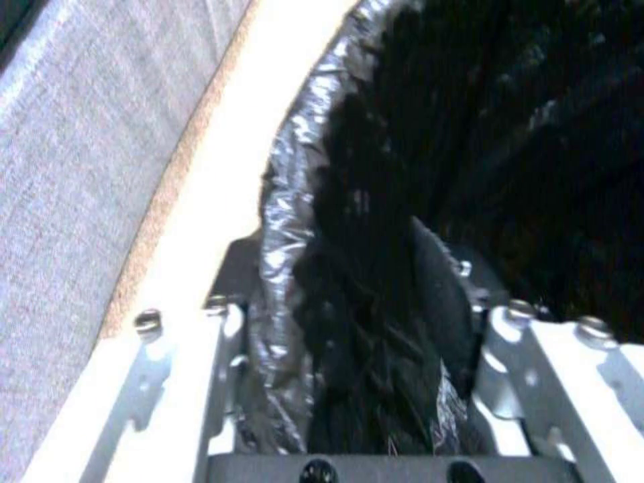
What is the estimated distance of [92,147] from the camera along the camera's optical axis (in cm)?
31.3

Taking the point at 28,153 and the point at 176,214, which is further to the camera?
the point at 176,214

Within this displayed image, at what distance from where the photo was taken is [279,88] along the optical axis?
1.434 ft

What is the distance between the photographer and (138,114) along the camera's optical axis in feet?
1.165

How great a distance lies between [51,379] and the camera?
329 mm

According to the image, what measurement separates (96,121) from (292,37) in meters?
0.262

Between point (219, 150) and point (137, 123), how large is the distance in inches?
3.79

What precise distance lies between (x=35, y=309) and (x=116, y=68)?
0.607ft

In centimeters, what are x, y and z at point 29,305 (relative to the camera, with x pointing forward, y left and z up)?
(29.2, 26.2, -4.4)

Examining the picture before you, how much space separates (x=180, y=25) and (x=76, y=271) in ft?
0.761

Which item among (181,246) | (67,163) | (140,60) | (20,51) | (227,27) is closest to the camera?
(20,51)

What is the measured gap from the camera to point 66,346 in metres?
0.338

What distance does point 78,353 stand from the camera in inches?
13.98

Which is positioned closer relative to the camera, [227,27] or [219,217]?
[219,217]

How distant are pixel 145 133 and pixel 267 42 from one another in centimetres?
19.4

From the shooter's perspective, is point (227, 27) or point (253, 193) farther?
point (227, 27)

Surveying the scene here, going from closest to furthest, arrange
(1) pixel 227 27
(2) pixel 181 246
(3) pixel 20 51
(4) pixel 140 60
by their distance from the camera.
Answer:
(3) pixel 20 51 < (4) pixel 140 60 < (2) pixel 181 246 < (1) pixel 227 27

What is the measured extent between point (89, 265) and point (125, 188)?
0.237 ft

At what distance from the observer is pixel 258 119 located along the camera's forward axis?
428 millimetres

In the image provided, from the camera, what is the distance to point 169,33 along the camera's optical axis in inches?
14.35

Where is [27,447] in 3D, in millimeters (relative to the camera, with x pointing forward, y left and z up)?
(321, 290, -154)

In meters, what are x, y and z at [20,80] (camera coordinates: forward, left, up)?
(0.247, 0.228, 0.091)

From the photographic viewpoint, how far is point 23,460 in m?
0.319
